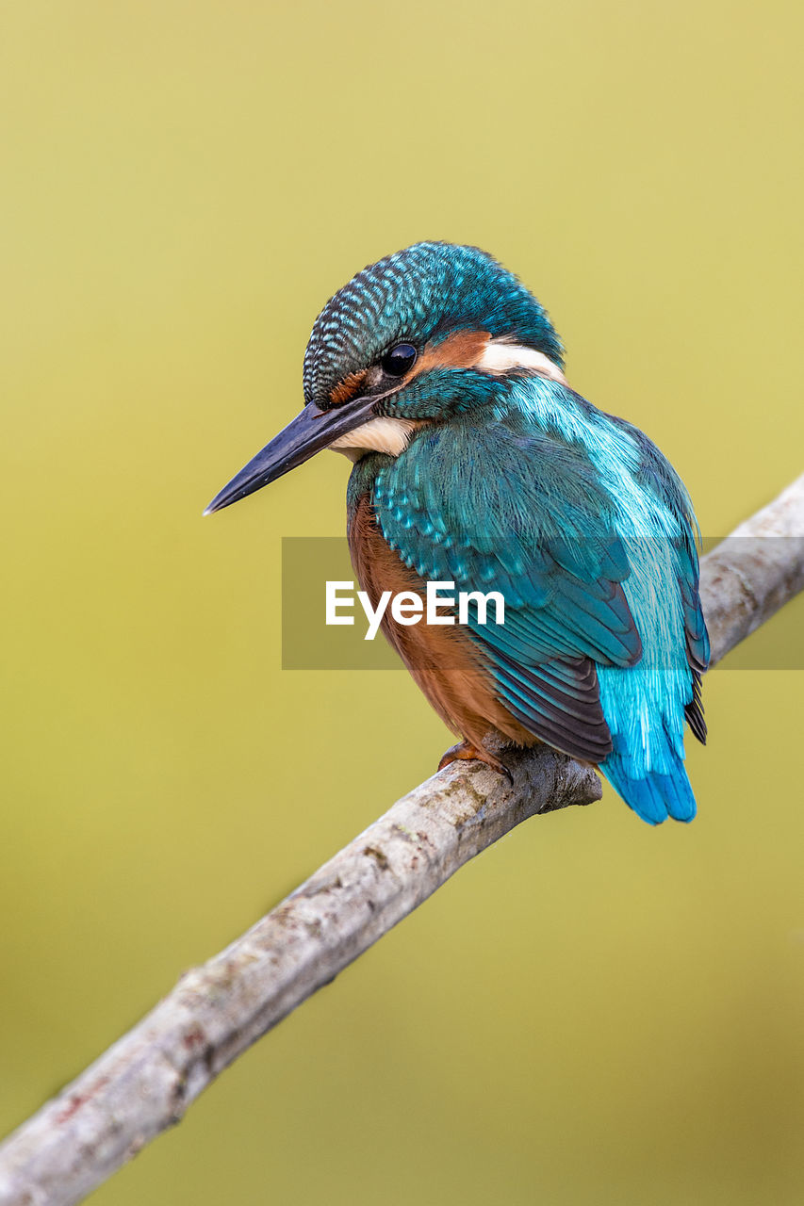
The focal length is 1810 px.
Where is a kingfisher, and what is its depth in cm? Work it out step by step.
Position in the image: (505, 521)
Opposite edges: (355, 275), (688, 821)
Size in pixels = √((688 − 355)² + (821 − 275)²) = 640 px
Real size ≈ 11.7 cm
Depth = focal length × real size ÷ size in pixels = 1810 × 11.7 ÷ 640 = 33.1 cm
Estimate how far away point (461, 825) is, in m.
0.303
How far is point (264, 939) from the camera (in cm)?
25.9
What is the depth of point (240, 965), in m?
0.253
